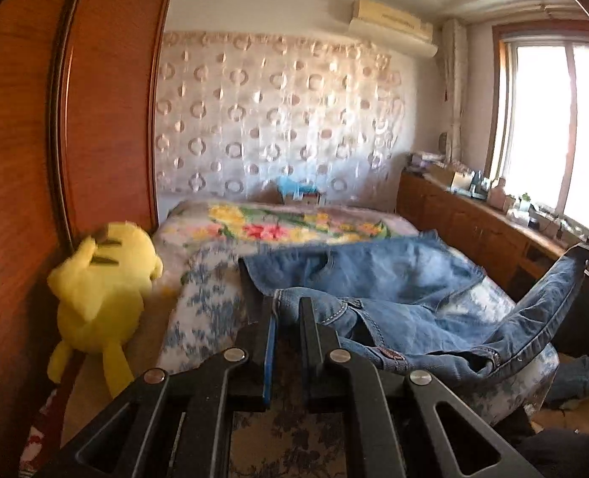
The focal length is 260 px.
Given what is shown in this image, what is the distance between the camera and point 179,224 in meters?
1.149

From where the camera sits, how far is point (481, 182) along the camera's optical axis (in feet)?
5.514

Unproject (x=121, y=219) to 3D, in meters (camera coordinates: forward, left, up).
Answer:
(0.854, 0.668, 0.077)

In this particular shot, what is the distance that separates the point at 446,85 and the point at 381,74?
25.60 inches

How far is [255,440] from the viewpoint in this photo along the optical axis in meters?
0.187

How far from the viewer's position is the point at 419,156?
2099 millimetres

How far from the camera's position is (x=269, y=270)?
0.415 m

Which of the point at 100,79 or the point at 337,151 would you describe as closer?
the point at 100,79

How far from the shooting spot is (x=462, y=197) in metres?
1.617

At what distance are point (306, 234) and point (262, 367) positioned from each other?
1.206 metres

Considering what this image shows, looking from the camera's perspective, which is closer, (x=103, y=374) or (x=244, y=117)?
(x=103, y=374)

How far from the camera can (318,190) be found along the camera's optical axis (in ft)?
7.178

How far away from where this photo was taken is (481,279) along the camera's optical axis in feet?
1.439

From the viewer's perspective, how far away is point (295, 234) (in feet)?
4.171

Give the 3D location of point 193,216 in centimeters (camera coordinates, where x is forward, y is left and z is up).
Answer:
(126.8, 51.4, 11.7)

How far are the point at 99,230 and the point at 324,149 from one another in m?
1.933

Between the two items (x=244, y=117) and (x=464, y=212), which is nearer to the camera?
(x=464, y=212)

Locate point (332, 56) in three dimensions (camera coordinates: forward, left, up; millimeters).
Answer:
(1800, -332, 1541)

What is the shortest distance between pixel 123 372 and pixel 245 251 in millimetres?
362

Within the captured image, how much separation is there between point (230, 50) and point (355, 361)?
2288 mm

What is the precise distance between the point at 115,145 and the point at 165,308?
0.628m

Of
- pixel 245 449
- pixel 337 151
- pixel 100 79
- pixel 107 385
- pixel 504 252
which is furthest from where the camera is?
pixel 337 151

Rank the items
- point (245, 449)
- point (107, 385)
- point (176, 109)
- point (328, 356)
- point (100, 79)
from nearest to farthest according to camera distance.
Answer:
1. point (328, 356)
2. point (245, 449)
3. point (107, 385)
4. point (100, 79)
5. point (176, 109)
